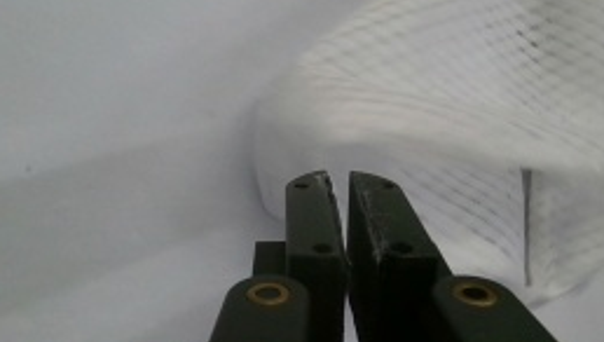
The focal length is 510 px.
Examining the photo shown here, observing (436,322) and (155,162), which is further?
(155,162)

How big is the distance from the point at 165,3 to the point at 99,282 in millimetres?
97

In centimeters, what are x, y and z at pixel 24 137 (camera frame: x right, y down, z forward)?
(-7.2, -0.9, 13.0)

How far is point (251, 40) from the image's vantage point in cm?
18.9

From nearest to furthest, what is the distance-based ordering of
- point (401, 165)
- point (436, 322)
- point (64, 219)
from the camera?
point (436, 322)
point (64, 219)
point (401, 165)

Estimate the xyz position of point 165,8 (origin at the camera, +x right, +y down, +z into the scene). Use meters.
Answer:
(-0.046, -0.054, 0.173)

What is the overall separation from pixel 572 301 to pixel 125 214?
207 millimetres

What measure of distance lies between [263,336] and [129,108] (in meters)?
0.105

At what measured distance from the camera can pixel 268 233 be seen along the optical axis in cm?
15.9

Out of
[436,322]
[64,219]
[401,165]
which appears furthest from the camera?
[401,165]

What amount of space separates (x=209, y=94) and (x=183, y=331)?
7.6 centimetres

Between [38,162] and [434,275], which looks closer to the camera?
[434,275]

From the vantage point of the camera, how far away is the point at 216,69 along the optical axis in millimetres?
174

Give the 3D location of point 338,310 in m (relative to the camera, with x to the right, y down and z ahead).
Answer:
(0.006, 0.023, 0.081)

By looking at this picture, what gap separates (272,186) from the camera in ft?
0.519

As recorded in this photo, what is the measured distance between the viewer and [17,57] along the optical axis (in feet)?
0.451

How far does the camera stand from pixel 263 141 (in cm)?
16.2

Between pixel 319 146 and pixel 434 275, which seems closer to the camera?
pixel 434 275

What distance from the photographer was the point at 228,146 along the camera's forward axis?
16.4 cm

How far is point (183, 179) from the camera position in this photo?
0.493 feet

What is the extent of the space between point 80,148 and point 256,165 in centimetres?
5.3

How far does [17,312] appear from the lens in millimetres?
113
